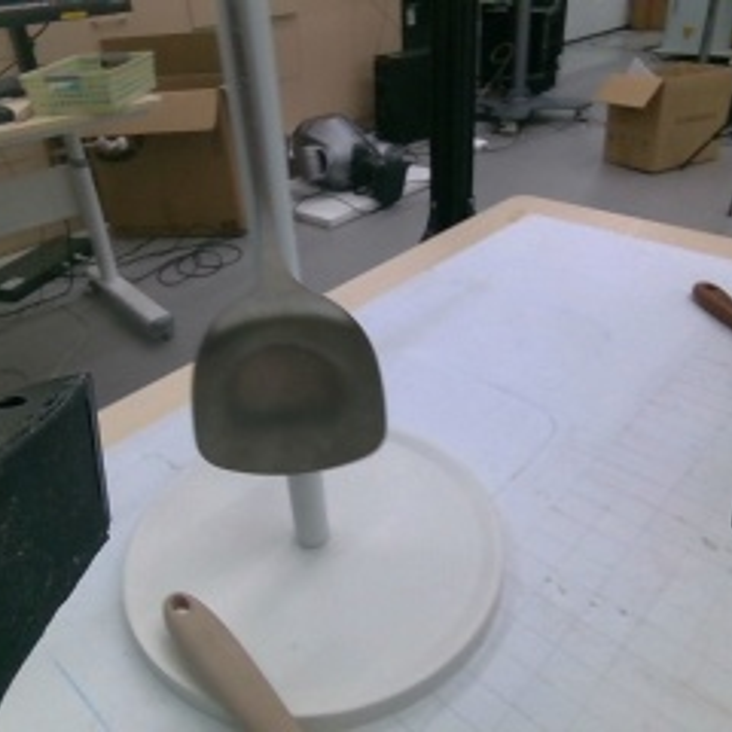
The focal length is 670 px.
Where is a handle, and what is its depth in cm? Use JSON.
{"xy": [227, 669], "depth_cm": 28.6}
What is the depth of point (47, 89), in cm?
140.7
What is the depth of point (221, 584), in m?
0.345
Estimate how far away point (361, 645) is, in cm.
31.0
